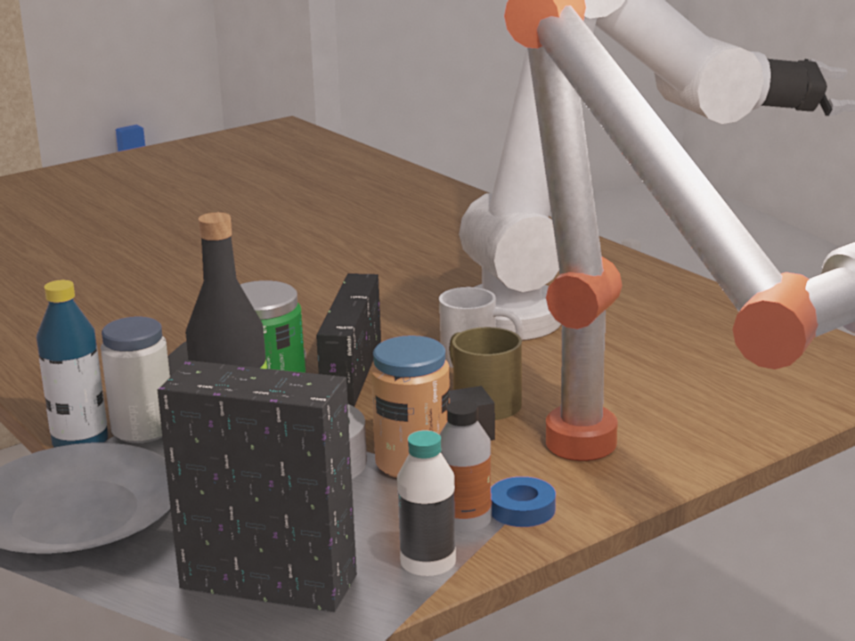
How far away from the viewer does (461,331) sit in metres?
1.72

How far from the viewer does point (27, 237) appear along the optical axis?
2218 millimetres

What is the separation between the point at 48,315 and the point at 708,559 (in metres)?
1.83

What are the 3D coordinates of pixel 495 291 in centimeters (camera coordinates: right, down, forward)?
(8.6, -3.7, 182.1)

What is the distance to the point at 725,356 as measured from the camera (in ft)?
5.77

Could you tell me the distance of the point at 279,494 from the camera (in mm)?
1254

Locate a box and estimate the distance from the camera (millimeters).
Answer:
[260, 482], 1255 millimeters

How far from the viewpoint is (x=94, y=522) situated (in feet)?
4.70

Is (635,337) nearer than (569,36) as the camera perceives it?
No

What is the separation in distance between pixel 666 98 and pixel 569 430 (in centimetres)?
60.6

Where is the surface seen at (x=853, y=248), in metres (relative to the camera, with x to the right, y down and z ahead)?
(0.344, -0.058, 1.163)

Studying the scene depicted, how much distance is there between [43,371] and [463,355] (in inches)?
17.98

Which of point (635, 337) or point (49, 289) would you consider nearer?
point (49, 289)

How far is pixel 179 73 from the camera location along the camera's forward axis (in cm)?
433.8

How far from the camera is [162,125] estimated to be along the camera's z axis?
14.344 ft

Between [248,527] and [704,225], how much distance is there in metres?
0.48

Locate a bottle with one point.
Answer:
(468, 465)

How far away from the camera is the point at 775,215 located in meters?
4.89

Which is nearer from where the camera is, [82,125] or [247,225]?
[247,225]
